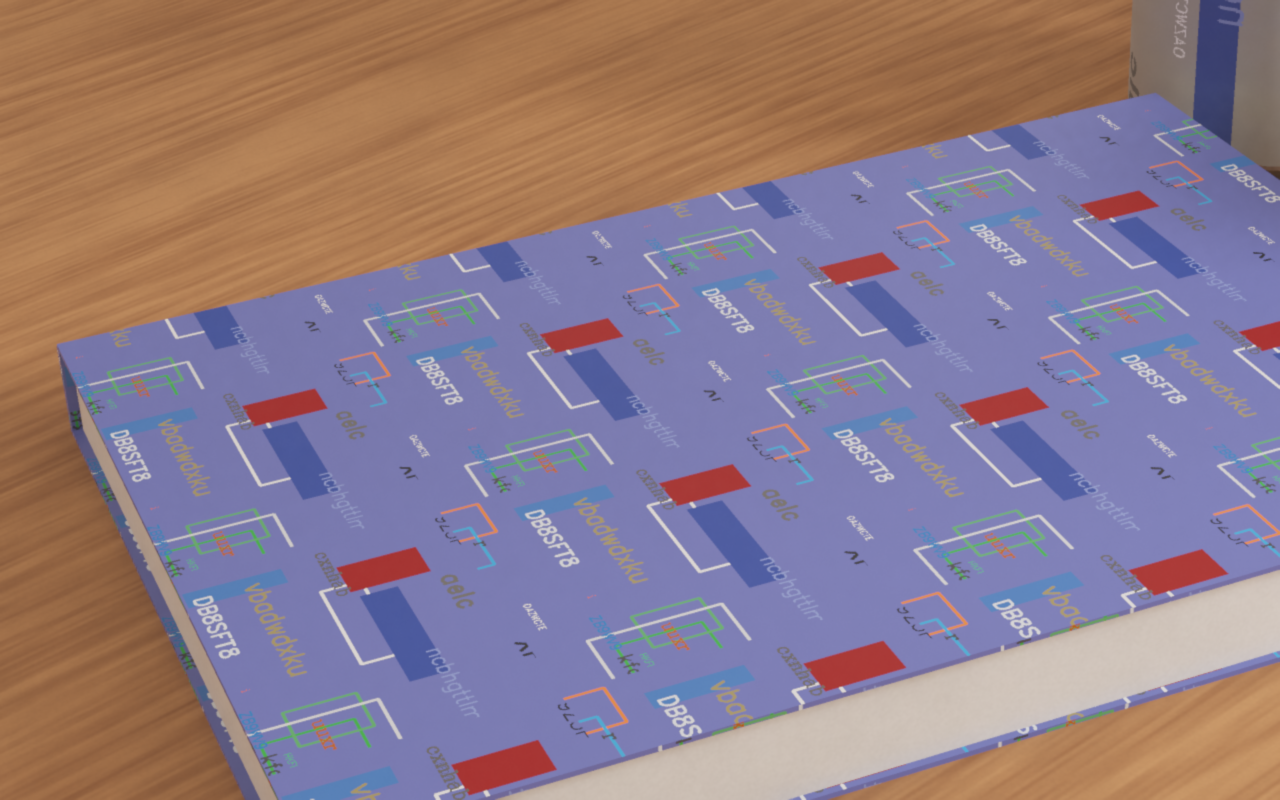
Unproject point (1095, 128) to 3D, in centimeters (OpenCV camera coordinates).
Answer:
(9.5, -5.7, 58.9)

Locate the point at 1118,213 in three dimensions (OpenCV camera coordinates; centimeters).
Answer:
(9.4, -3.7, 55.6)

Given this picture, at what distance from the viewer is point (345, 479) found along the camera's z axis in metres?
0.485

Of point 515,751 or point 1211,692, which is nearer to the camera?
point 515,751

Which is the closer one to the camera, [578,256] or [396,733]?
[396,733]

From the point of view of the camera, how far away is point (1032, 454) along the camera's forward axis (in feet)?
1.580

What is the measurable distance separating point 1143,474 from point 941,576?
4.6 cm

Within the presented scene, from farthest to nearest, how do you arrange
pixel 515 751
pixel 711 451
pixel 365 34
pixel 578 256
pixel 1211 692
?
pixel 365 34 > pixel 578 256 > pixel 711 451 > pixel 1211 692 > pixel 515 751

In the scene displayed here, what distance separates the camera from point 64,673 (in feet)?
1.553

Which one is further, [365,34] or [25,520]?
[365,34]

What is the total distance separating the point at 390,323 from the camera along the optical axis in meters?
0.531

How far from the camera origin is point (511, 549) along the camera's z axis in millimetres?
464

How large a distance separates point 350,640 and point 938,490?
0.102 metres

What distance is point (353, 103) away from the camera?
66.3 centimetres

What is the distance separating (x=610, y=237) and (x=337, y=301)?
56 millimetres

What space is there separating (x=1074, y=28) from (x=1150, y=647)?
266 millimetres

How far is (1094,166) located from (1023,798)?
18.0cm

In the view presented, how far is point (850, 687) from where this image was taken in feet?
1.403

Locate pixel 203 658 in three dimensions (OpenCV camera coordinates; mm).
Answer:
(-71, 42, 462)

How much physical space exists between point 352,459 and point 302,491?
0.49 inches

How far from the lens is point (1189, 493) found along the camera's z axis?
1.539ft

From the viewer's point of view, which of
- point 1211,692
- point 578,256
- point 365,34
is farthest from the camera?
point 365,34

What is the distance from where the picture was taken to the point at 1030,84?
2.151ft
